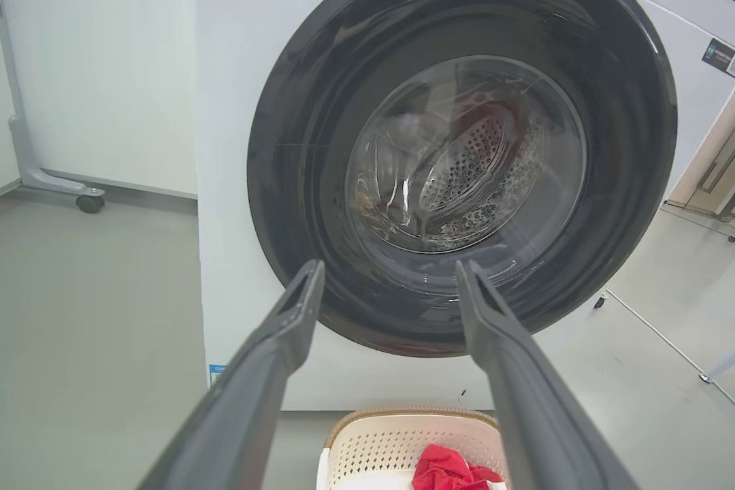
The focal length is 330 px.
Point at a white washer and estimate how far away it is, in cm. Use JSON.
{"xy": [373, 60], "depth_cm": 30.6}
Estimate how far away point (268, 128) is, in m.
0.327
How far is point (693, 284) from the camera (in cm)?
178.0
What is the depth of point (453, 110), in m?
0.378
